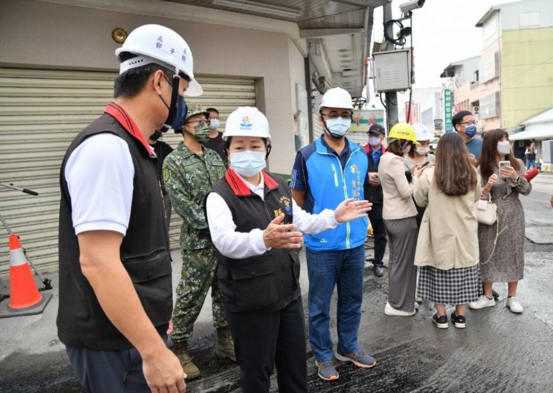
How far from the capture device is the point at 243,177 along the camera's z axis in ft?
8.11

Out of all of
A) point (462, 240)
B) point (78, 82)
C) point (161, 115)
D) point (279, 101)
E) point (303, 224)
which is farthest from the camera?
point (279, 101)

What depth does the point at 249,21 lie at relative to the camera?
7.27m

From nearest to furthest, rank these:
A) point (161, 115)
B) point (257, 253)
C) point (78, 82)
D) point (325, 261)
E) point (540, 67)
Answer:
point (161, 115), point (257, 253), point (325, 261), point (78, 82), point (540, 67)

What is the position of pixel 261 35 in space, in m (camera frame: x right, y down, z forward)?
(-0.28, -3.05, 7.45)

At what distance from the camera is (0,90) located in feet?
17.8

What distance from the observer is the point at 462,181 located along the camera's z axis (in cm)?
386

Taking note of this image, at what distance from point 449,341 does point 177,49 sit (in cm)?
361

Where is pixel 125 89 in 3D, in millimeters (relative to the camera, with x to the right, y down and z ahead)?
(-597, -421, 1552)

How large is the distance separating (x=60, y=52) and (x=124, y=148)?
17.3ft

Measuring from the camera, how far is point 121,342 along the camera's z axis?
1.44 m

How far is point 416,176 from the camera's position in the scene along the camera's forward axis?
4398 millimetres

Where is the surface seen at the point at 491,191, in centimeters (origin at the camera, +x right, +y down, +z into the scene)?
(250, -6, 458)

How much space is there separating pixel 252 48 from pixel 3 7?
3810 millimetres

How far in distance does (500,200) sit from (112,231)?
14.7ft

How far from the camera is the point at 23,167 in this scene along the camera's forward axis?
5.67 m

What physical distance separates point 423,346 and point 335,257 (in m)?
1.37

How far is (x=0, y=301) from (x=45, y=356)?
1625 millimetres

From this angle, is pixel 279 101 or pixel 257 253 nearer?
pixel 257 253

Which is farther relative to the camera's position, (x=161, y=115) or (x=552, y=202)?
(x=552, y=202)

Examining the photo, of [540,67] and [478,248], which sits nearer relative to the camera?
[478,248]

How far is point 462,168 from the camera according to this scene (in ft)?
12.7

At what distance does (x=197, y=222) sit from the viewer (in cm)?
324
